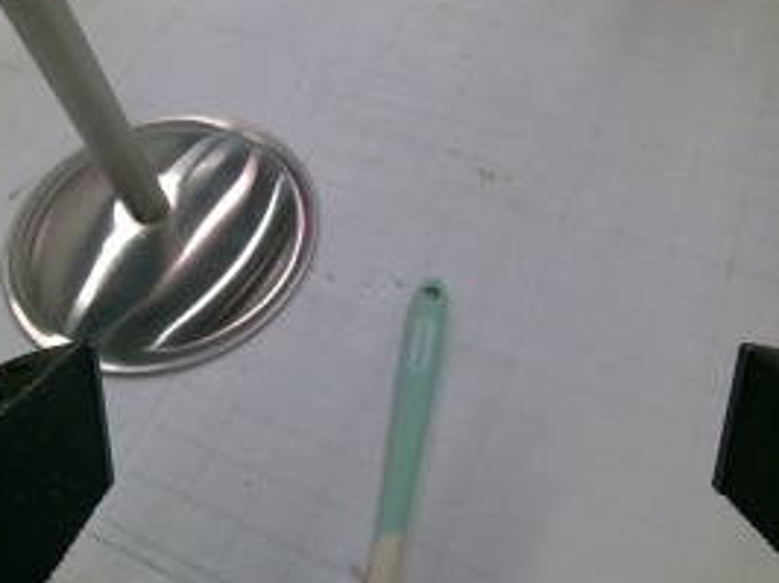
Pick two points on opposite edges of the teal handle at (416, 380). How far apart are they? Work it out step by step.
Actual size ≈ 10.6 cm
Edges: (392, 531), (433, 279)
Size in pixels = √((433 − 392)² + (531 − 279)²) = 255 px
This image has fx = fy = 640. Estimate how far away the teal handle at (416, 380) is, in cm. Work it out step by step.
Depth = focal length × actual size / size in pixels = 640 × 10.6 / 255 = 26.6 cm
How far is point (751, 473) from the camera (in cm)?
8.7
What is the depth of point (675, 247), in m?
0.275
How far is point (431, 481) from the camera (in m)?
0.234
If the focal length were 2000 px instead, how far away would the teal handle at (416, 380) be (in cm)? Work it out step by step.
Depth = focal length × actual size / size in pixels = 2000 × 10.6 / 255 = 83.1 cm
